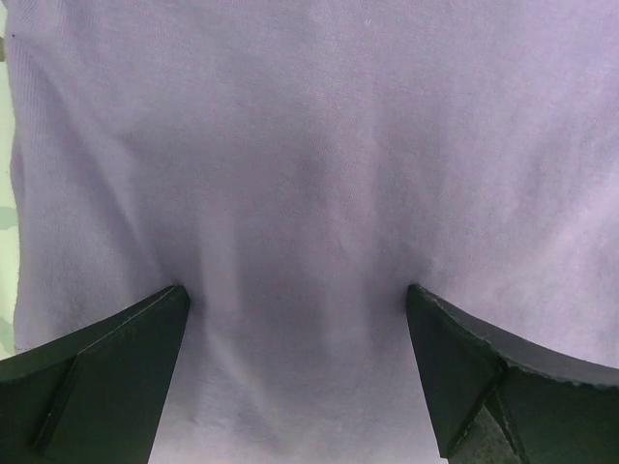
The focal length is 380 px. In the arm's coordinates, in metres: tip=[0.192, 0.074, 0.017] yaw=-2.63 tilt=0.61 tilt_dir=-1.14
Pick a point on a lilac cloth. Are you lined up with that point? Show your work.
Lilac cloth: at (291, 159)
Spot straight below the gripper: (294, 297)
Gap right in the image ≈ 0.000 m
Gap up in the image ≈ 0.053 m
Image right, in the arm's axes = (cos(yaw), sin(yaw)) = (cos(-2.63), sin(-2.63)) = (-0.872, -0.490)
Image up, in the arm's axes = (-sin(yaw), cos(yaw)) = (0.490, -0.872)
Move = gap right * image right + gap up * image up = 0.000 * (-0.872, -0.490) + 0.053 * (0.490, -0.872) = (0.026, -0.046) m
New position = tip + move = (0.192, 0.074) + (0.026, -0.046) = (0.218, 0.028) m
Distance to move = sqrt(0.026^2 + (-0.046)^2) = 0.053 m
Lined up (within 0.02 m)? 0.053 >= 0.02, so no
